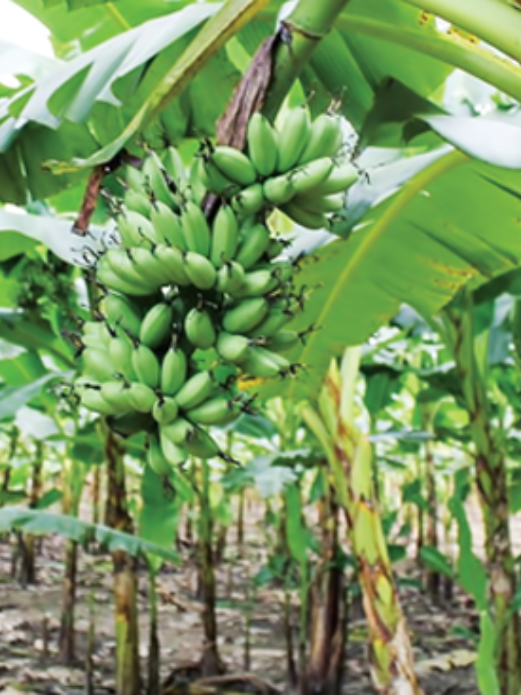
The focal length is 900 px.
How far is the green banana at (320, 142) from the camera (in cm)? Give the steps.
Endpoints: (324, 113), (308, 162)
Actual size ≈ 6.1 cm
Size in the image = √((324 − 308)² + (162 − 113)²) = 52 px
Depth = focal length × actual size ÷ size in the image = 900 × 6.1 ÷ 52 = 105.6 cm
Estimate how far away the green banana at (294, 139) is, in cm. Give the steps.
Endpoints: (289, 108), (289, 170)
Actual size ≈ 7.2 cm
Size in the image = 170 − 108 = 62 px
Depth = focal length × actual size ÷ size in the image = 900 × 7.2 ÷ 62 = 104.5 cm
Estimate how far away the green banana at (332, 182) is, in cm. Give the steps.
Endpoints: (304, 193), (358, 169)
Actual size ≈ 6.7 cm
Size in the image = √((358 − 304)² + (193 − 169)²) = 59 px
Depth = focal length × actual size ÷ size in the image = 900 × 6.7 ÷ 59 = 102.2 cm
